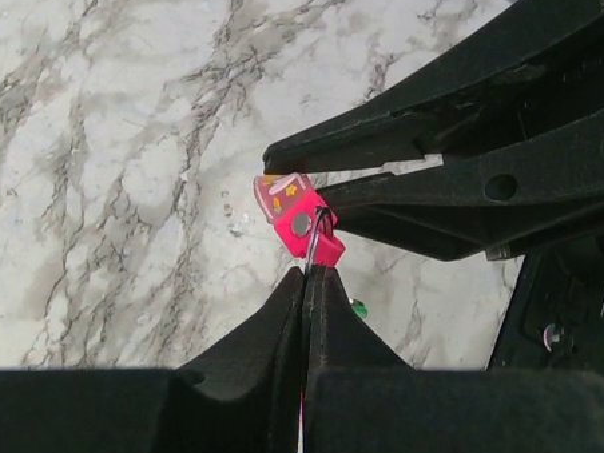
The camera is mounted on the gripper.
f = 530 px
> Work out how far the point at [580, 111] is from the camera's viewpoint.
5.9 in
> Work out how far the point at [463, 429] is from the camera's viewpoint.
1.2 in
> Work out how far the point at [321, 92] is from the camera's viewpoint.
19.8 in
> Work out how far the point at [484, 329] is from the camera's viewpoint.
18.2 in
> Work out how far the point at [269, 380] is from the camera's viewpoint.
2.8 in
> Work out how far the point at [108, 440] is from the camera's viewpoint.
1.3 in
